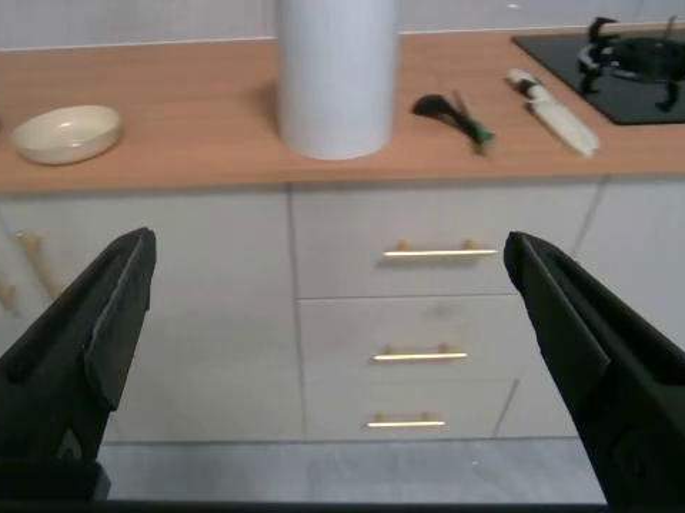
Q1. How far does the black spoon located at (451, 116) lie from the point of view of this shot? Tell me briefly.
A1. It's roughly 62.8 cm from the lens.

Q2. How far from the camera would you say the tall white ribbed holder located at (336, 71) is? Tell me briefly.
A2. Roughly 49.2 cm from the viewpoint.

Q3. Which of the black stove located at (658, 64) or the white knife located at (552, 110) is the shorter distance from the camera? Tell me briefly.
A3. I'd say the white knife.

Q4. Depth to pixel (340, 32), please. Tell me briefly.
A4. 46.8 cm.

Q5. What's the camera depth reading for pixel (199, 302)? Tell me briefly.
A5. I'd say 69.2 cm.

